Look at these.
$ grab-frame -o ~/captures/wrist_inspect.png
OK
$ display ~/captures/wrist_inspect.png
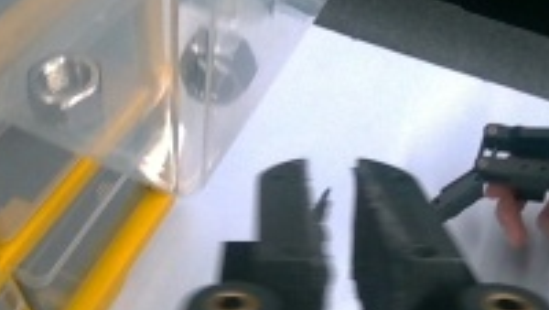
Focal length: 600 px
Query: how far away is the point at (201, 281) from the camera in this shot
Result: 39 cm
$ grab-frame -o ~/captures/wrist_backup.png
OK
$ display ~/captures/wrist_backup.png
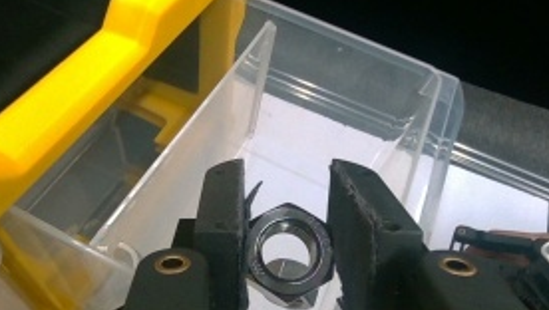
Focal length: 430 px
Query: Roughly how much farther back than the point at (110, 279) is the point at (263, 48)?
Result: 6 cm
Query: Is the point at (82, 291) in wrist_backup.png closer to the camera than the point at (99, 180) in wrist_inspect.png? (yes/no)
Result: Yes
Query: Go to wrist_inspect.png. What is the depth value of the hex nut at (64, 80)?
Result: 15 cm
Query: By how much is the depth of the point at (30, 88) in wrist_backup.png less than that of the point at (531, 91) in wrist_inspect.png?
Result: 133 cm
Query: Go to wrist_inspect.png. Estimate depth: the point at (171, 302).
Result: 37 cm
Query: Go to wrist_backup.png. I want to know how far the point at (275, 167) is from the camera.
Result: 48 cm
